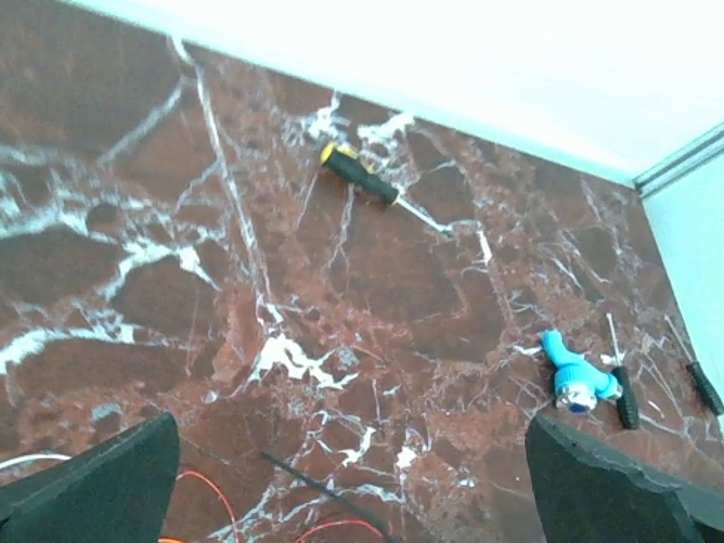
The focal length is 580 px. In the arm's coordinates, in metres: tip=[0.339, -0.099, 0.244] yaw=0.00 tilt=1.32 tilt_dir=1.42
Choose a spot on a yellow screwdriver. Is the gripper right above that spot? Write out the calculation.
Yellow screwdriver: pixel (341, 159)
Where the gripper would land: (127, 520)
Error right in the picture ~ 0.134 m
Error up in the picture ~ 0.318 m
Picture right, in the arm's axes = (cos(yaw), sin(yaw)) = (cos(0.00), sin(0.00)) = (1.000, 0.000)
Picture up, in the arm's axes = (-sin(yaw), cos(yaw)) = (0.000, 1.000)
Move = error right * picture right + error up * picture up = 0.134 * (1.000, 0.000) + 0.318 * (0.000, 1.000) = (0.134, 0.318) m
Goal = tip + move = (0.339, -0.099) + (0.134, 0.318) = (0.473, 0.219) m
Distance to move = sqrt(0.134**2 + 0.318**2) = 0.345 m
Lined up (within 0.02 m)? 0.345 >= 0.02, so no
